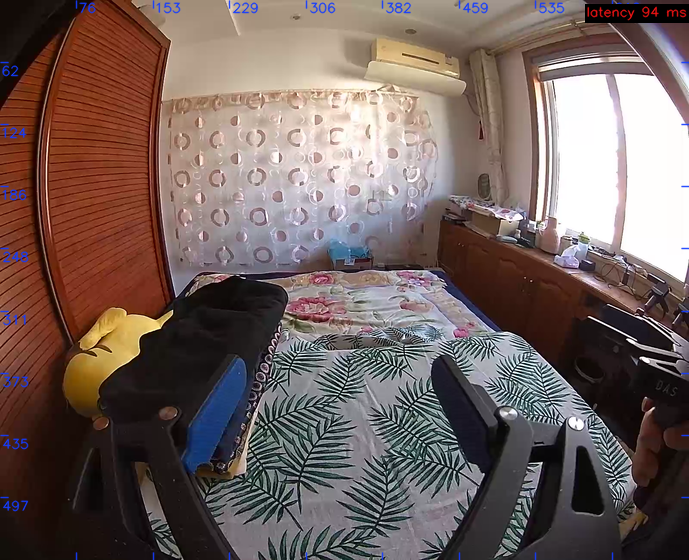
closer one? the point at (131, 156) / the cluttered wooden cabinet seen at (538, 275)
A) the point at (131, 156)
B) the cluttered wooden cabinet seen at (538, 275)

A

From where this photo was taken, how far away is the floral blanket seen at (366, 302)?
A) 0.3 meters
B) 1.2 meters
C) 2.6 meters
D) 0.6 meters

B

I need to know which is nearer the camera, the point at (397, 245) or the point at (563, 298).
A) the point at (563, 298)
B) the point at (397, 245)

A

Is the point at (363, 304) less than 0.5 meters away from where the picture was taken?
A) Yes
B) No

B

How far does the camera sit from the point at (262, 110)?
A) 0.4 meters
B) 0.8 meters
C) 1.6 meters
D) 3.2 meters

C

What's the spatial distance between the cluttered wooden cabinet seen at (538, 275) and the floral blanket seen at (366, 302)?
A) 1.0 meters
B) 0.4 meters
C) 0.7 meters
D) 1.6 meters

A

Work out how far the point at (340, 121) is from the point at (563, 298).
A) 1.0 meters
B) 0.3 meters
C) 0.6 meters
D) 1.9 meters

D

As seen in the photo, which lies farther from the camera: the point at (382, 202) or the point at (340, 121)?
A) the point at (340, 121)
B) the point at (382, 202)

B

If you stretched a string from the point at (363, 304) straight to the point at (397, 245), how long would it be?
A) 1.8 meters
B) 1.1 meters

B

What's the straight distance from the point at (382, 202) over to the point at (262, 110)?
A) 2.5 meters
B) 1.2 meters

B

